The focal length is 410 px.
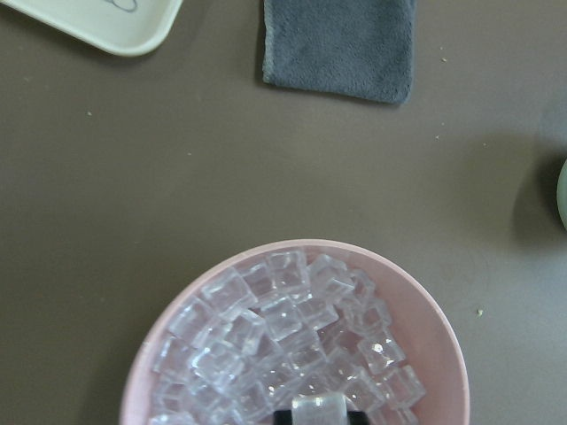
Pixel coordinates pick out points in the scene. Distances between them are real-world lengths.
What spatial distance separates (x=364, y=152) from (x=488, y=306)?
0.177 meters

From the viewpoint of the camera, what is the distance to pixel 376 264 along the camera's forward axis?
0.247 m

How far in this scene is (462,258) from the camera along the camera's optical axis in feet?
1.176

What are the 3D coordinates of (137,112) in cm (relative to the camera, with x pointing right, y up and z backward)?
(-10.9, 7.3, -30.3)

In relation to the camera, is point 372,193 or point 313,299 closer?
point 313,299

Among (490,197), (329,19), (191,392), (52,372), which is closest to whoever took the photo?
(191,392)

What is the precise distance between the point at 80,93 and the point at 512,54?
36.8 cm

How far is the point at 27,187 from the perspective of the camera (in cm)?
28.7

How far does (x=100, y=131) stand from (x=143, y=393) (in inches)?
7.21

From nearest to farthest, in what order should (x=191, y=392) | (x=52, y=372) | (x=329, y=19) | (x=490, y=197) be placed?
(x=191, y=392)
(x=52, y=372)
(x=329, y=19)
(x=490, y=197)

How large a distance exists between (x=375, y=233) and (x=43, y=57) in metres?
0.282

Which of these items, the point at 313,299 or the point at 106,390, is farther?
the point at 106,390

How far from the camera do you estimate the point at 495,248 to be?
0.366 m

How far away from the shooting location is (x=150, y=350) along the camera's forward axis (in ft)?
0.709

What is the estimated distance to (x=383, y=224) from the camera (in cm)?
34.3

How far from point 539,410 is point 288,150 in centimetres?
33.0

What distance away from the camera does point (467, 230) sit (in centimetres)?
36.0

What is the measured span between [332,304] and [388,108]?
17.5 centimetres

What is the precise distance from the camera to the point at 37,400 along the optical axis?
11.28 inches

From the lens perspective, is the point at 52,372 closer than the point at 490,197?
Yes

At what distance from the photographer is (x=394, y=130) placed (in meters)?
0.347

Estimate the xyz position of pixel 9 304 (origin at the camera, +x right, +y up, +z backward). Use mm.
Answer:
(-191, -65, -284)

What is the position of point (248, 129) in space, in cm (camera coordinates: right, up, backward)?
(-2.8, 6.4, -32.0)
